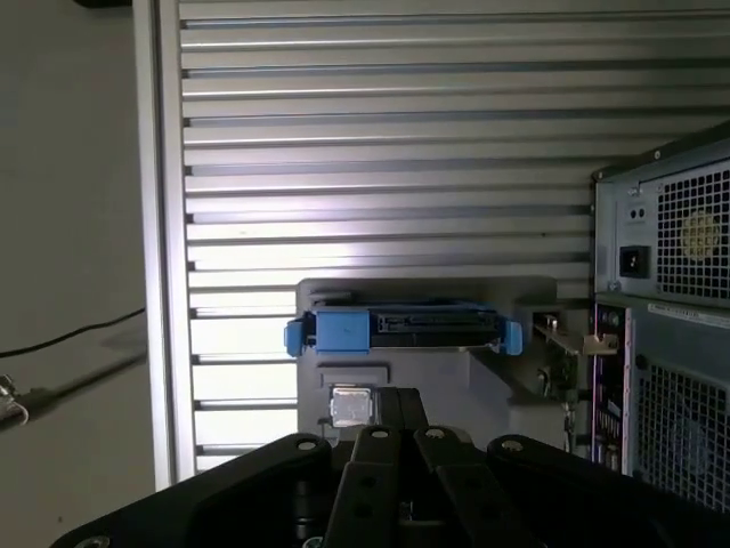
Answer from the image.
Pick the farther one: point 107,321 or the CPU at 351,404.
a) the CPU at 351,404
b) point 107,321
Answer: b
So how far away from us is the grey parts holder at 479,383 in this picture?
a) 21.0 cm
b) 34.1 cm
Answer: b
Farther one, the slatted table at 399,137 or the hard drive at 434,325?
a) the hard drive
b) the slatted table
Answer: b
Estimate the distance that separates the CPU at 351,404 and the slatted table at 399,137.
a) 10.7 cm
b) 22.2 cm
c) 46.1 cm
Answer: b
